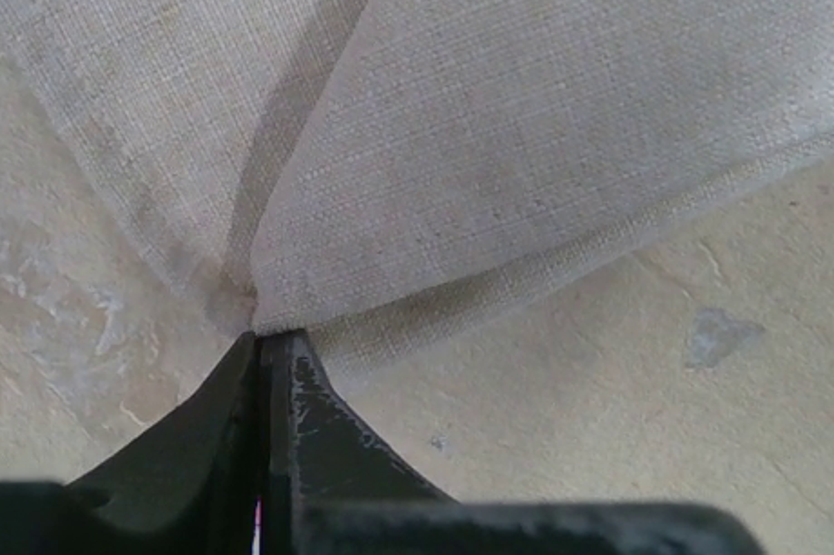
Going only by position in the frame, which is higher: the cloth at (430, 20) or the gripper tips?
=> the cloth at (430, 20)
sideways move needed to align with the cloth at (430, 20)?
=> 1.1 inches to the right
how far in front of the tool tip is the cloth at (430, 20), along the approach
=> 1.4 inches
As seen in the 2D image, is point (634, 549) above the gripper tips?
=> no
